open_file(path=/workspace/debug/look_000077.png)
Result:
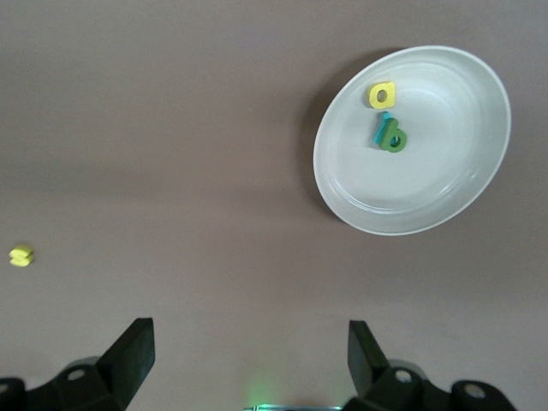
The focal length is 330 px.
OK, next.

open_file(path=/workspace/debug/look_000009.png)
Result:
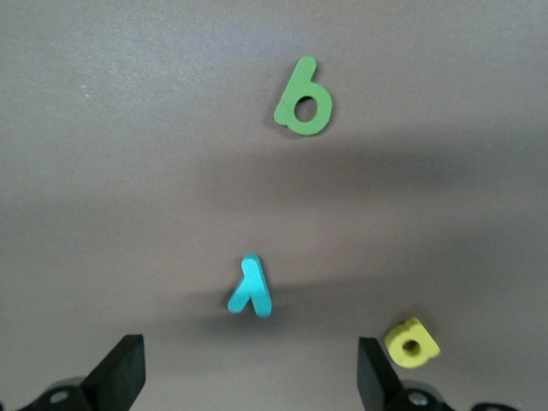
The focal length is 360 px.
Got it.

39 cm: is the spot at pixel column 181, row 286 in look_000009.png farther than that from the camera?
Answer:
No
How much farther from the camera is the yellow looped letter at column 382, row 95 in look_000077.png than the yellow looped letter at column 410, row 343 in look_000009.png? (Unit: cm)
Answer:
11.9 cm
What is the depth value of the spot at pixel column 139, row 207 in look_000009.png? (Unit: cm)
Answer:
19.0 cm
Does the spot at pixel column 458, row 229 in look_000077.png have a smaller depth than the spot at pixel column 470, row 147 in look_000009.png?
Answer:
No
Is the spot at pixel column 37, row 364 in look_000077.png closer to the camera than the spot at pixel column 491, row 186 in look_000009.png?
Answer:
No
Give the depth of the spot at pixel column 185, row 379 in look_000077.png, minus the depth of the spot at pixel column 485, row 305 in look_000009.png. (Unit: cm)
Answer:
33.1 cm
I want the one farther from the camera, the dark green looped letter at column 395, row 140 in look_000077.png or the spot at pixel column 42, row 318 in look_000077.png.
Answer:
The spot at pixel column 42, row 318 in look_000077.png
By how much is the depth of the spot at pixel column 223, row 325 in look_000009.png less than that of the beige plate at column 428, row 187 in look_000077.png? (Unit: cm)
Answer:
17.1 cm
